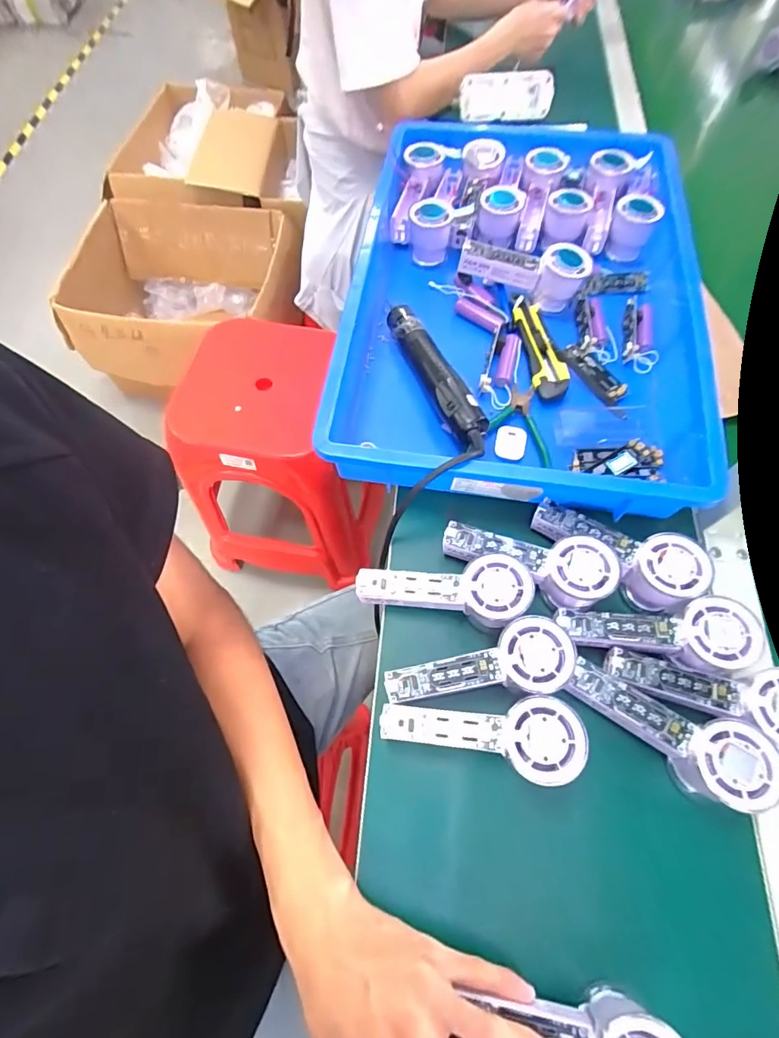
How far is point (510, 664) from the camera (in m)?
0.367
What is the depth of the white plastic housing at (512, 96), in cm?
75.8
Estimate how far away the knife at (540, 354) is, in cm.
55.4
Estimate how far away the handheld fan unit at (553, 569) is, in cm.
42.7
